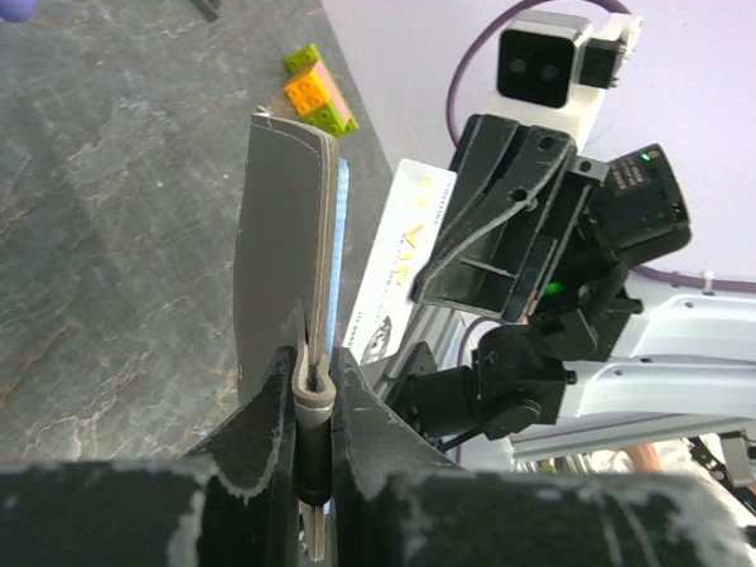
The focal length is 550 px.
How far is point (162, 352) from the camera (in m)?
0.288
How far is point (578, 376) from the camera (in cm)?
44.1
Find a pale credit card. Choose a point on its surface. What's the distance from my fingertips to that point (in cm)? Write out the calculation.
Where the fingertips would meet: at (315, 360), depth: about 14.9 cm
Pale credit card: at (419, 192), depth: about 21.2 cm
Ahead = object depth - fingertip depth = 21.2 - 14.9 = 6.3 cm
Right of the fingertips: about 3.9 cm
Down from the fingertips: about -5.7 cm
Straight-line distance = sqrt(ahead^2 + right^2 + down^2) = sqrt(6.3^2 + 3.9^2 + (-5.7)^2) = 9.3 cm
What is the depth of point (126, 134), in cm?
31.4
